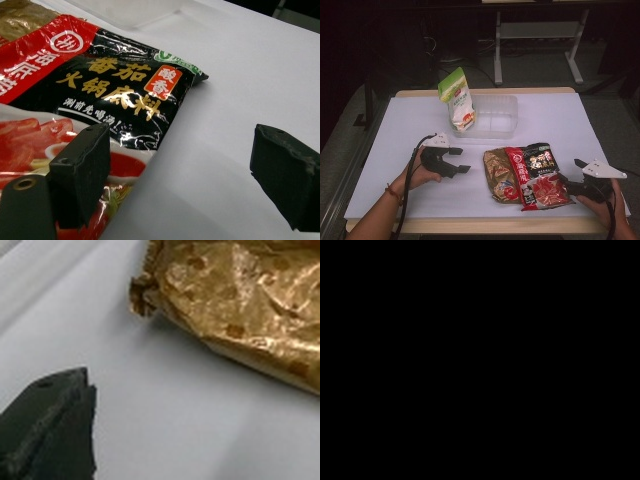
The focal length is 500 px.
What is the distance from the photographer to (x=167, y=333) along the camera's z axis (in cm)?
19.6

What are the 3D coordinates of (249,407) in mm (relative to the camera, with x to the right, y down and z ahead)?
(33, 17, 177)

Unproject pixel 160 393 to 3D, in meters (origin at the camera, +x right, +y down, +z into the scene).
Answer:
(0.001, 0.012, 0.179)

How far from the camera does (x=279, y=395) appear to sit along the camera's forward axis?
0.595 ft

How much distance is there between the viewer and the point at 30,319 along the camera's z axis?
0.644 feet

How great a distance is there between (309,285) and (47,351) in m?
0.099

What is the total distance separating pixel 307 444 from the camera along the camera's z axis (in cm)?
16.9

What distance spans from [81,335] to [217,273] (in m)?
0.056

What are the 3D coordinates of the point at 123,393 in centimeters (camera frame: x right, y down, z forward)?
(-1.2, 1.2, 17.8)

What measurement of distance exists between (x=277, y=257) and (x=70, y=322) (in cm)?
8.3

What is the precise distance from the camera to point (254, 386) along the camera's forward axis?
0.183m

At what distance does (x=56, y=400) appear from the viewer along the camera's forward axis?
0.283 ft

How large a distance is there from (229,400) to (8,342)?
0.275ft

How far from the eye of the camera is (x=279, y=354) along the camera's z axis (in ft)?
0.562

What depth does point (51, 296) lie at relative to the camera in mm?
204

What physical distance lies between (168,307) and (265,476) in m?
0.067

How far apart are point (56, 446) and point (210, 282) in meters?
0.111

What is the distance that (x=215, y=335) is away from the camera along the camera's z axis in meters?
0.172
